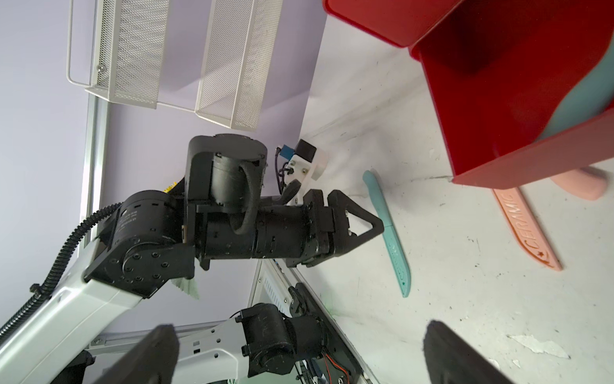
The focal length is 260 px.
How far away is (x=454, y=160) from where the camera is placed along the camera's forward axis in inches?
6.59

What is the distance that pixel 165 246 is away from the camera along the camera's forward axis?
0.727 ft

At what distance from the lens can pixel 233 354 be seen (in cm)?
36.2

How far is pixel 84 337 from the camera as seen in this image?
0.254 metres

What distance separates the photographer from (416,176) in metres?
0.344

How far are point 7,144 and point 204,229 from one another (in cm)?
45.8

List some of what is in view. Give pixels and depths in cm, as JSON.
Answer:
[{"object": "loose teal knife", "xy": [392, 238], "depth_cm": 36.0}, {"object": "stowed teal knife", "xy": [607, 68], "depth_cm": 15.1}]

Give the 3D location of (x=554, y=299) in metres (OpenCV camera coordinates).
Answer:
(0.201, 0.081, 0.225)

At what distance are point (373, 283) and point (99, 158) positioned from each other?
0.529 meters

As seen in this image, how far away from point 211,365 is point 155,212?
0.764 feet

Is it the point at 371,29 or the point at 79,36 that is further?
the point at 79,36

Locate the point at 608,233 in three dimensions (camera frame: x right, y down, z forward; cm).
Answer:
(22.1, 2.9, 20.4)

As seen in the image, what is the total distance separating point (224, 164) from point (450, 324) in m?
0.280

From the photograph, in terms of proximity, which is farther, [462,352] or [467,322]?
[467,322]

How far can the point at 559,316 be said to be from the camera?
0.221m

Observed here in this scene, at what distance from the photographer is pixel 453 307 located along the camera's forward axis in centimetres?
28.9

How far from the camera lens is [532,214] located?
24.2cm

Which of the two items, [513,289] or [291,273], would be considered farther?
[291,273]
